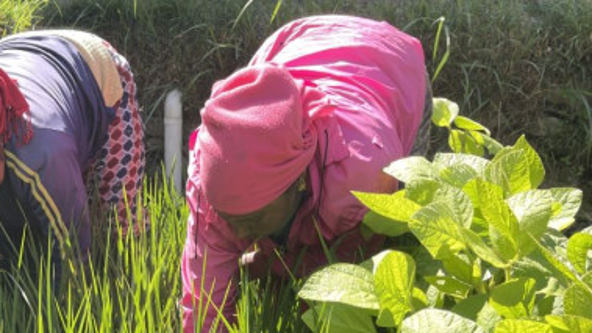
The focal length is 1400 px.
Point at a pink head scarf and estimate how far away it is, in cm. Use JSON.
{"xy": [253, 139], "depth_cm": 226.5}
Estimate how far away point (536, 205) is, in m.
1.801
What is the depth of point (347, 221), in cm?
242.4
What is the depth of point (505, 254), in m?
1.816
